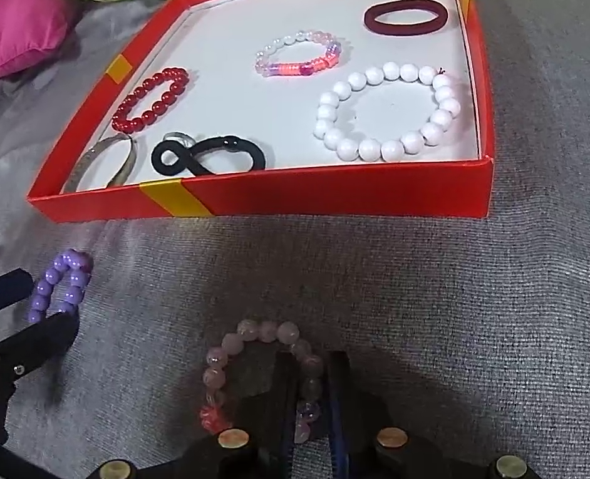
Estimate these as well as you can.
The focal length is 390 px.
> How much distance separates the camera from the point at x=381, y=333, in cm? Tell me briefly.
It's roughly 12.1 cm from the lens.
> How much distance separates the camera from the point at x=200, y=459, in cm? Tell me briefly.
It's roughly 6.8 cm from the lens.
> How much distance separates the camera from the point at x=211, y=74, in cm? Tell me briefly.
It's roughly 24.5 cm from the lens.
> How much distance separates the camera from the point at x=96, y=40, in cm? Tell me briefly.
It's roughly 47.2 cm from the lens.
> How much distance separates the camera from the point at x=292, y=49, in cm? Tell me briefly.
It's roughly 22.6 cm from the lens.
